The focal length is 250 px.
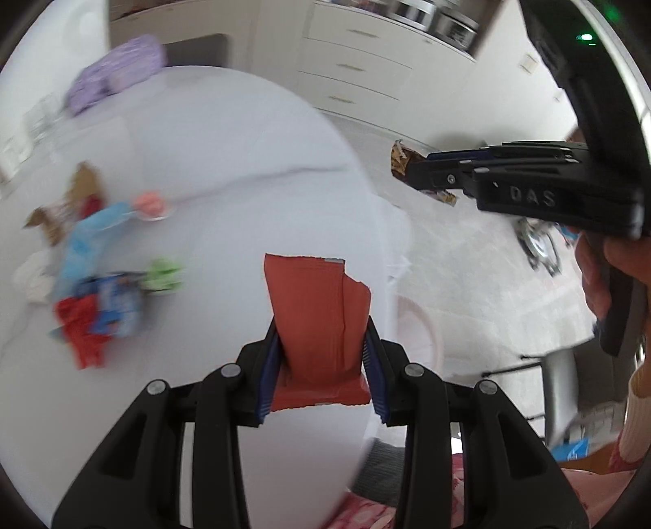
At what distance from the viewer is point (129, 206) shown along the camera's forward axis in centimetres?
24.7

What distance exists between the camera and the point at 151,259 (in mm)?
248

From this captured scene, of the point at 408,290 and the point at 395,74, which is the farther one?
the point at 395,74

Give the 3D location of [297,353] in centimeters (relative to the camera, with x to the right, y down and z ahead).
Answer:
(-1.0, 3.7, 10.0)

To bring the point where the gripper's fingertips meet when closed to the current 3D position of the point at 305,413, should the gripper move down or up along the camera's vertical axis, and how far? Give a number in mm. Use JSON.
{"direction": "down", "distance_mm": 110}

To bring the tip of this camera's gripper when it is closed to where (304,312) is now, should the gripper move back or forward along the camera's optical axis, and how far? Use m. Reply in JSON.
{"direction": "back", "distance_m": 0.026}

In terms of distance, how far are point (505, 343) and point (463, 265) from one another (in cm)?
58.2

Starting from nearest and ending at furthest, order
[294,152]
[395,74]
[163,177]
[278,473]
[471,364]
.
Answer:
[278,473], [163,177], [294,152], [471,364], [395,74]

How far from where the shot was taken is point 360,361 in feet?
0.34

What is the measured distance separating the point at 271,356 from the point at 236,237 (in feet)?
0.74

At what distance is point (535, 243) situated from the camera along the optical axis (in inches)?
61.64

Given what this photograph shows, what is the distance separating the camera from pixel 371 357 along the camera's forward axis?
0.302 ft

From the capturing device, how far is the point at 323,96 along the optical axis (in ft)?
5.48

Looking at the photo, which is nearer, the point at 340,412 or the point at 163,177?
the point at 340,412

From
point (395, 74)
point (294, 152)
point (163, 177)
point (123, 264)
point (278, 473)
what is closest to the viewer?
point (278, 473)

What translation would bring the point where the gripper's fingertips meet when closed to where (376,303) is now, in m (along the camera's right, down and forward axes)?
(0.065, 0.009, 0.155)

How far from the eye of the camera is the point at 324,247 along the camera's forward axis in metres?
0.30

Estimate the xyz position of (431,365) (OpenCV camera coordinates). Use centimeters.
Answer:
(25.4, 22.9, 50.5)

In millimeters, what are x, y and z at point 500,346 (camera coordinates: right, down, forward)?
(1087, 490, 1175)

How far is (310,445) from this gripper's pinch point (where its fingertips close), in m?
0.16

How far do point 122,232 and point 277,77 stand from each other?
1.94 m

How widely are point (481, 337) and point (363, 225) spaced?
4.208 ft

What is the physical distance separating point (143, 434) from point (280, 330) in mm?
69

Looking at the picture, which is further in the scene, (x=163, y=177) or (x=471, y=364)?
(x=471, y=364)

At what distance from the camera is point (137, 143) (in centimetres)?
32.7

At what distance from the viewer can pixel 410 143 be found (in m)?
1.91

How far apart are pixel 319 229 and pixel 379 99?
185.7 centimetres
